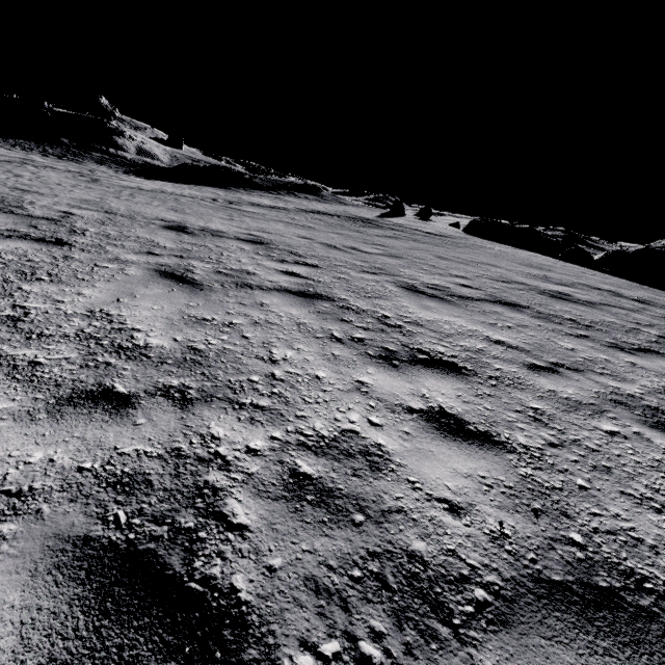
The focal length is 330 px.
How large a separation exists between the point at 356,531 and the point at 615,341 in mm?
5835

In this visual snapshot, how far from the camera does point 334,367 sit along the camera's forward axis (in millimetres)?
2908

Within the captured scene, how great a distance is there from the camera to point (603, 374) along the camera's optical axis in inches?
153

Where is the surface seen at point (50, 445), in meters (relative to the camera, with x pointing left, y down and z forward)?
(1.40, 0.56, 1.65)

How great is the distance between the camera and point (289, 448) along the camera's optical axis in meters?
1.91

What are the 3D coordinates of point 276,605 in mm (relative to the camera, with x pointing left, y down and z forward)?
(198, 972, 1185)

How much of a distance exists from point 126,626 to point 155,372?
1.59m

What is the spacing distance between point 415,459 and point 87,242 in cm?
603

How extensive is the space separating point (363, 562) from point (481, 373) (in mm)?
2439

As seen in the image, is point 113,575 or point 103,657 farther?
point 113,575

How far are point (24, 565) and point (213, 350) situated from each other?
178cm

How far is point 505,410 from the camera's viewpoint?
8.93 feet

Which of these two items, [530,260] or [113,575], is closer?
[113,575]

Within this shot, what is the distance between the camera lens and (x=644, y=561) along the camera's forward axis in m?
1.62

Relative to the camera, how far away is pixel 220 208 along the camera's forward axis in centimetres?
1487

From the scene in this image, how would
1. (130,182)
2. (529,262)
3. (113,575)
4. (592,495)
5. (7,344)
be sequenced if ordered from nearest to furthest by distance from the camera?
(113,575), (592,495), (7,344), (529,262), (130,182)

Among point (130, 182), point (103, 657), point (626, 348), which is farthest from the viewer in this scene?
point (130, 182)

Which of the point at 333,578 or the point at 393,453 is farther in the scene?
the point at 393,453

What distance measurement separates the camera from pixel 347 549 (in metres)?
1.42

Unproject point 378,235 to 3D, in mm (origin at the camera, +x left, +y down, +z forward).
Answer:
(-2073, -4355, 14906)

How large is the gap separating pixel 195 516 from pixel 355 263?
7.01 m

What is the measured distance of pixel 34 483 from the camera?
1448 mm

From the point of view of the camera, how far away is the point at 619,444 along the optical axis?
2.56m
